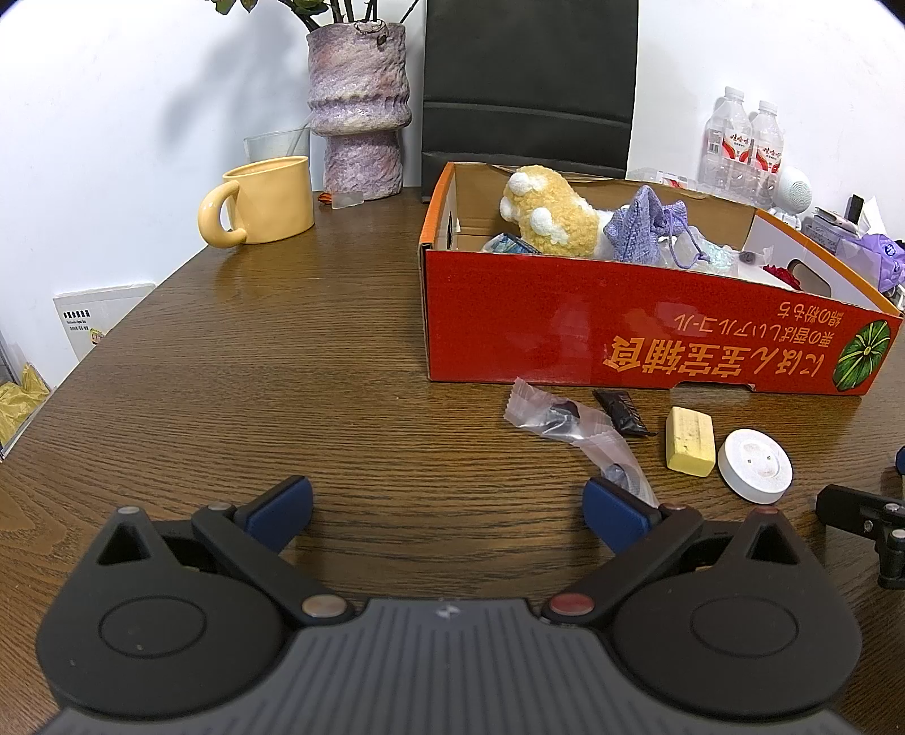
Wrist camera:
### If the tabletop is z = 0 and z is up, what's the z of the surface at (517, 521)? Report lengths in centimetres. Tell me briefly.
It's 0.0 cm up.

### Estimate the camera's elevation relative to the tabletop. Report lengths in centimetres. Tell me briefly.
The camera is at 13.3 cm.

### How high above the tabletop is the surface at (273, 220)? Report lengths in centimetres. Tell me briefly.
It's 2.3 cm up.

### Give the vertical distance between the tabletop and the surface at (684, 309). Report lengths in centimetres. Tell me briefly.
Its height is 5.2 cm.

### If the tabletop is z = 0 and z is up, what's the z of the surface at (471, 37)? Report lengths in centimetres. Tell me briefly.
It's 21.3 cm up.

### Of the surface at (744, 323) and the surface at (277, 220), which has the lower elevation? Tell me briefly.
The surface at (277, 220) is lower.

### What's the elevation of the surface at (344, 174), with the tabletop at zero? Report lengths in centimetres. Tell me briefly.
Its height is 3.8 cm.

